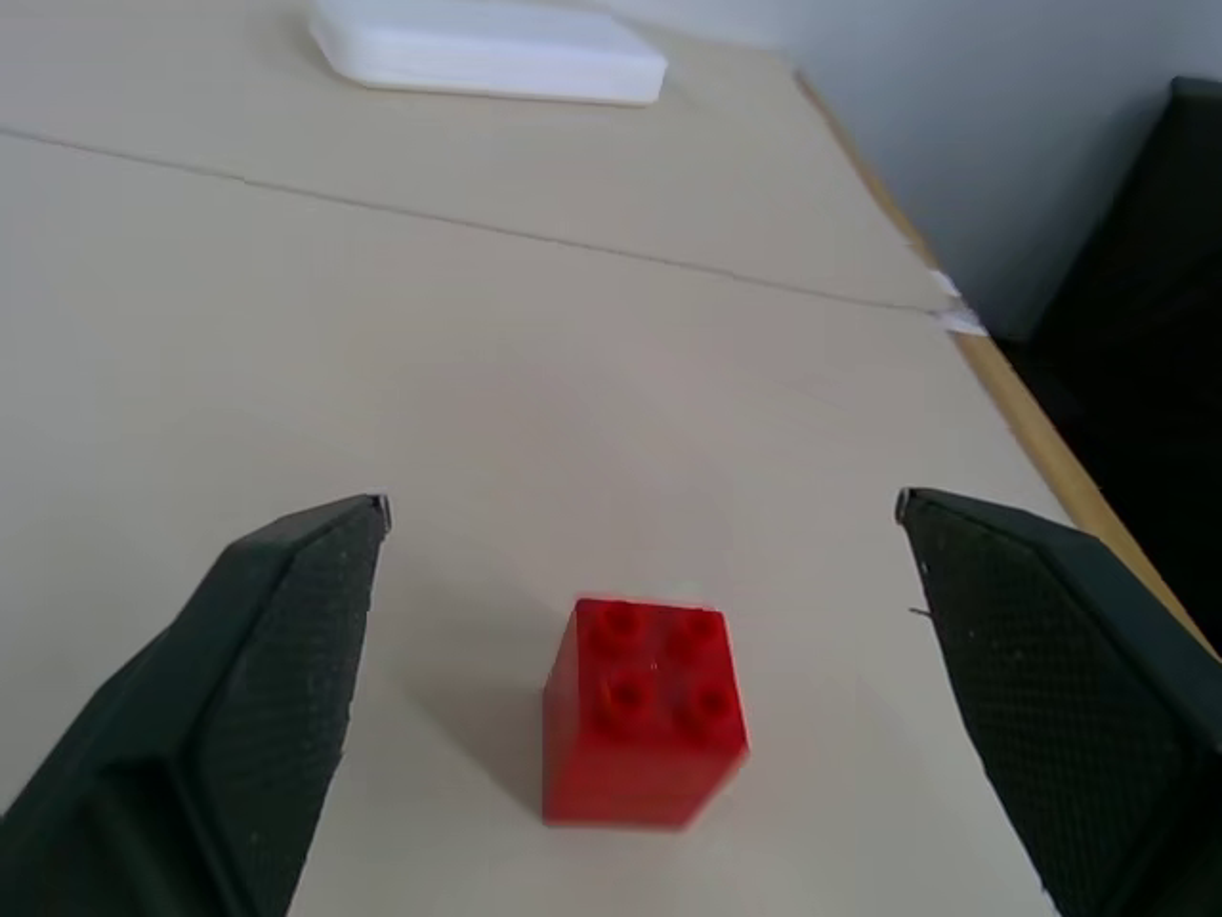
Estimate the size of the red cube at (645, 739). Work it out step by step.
Actual span ≈ 4.3 cm
Edge pixels: (645, 602), (645, 826)
Span in the image = 826 - 602 = 224 px
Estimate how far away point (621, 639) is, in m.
0.13
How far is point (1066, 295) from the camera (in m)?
0.82
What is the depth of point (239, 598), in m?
0.07
